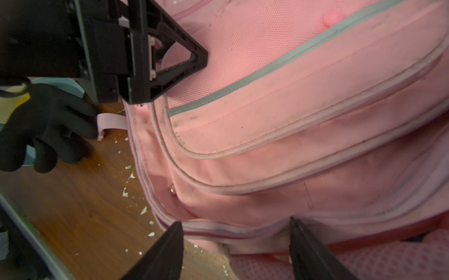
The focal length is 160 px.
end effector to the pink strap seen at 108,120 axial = 167 millimeters
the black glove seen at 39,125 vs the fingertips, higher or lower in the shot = Higher
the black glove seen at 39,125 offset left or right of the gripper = Left: 277 millimeters
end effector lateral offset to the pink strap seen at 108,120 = Left: 181 millimeters
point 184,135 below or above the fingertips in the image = Above
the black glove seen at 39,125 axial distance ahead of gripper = 155 millimeters
